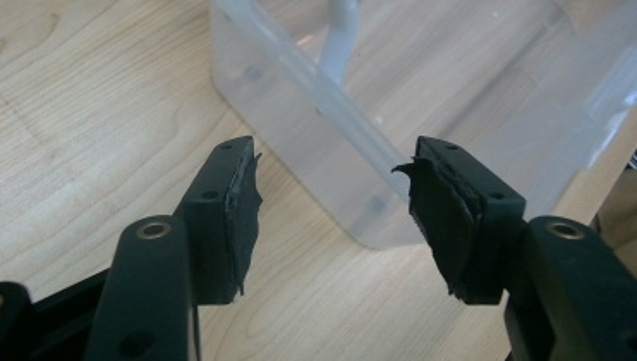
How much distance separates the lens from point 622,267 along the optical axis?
65 mm

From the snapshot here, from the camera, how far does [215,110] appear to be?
23.7cm

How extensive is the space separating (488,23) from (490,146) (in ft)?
0.389

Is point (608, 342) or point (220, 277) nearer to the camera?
point (608, 342)

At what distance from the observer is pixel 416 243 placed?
9.76 inches

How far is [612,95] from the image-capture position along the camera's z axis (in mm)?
197

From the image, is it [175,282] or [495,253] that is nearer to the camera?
[175,282]

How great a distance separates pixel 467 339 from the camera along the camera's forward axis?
0.243 metres

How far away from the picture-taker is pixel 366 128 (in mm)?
143

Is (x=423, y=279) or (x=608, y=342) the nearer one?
(x=608, y=342)

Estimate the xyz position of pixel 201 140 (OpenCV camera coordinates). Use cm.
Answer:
(-7.3, -2.5, 23.0)

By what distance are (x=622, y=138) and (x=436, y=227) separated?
330 mm

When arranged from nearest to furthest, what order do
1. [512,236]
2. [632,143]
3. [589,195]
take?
[512,236] → [589,195] → [632,143]

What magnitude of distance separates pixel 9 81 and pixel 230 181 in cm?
21.0

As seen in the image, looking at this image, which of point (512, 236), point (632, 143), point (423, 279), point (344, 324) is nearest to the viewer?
point (512, 236)

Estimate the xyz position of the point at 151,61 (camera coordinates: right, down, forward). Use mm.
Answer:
(-108, -77, 235)

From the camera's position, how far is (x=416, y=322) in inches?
9.31

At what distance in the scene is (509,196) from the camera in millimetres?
80

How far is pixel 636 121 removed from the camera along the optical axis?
1.107ft

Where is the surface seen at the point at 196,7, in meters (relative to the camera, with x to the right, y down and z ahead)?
(-0.085, -0.120, 0.253)

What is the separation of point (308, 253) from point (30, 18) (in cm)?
22.5

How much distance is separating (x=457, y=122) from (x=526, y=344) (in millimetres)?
235
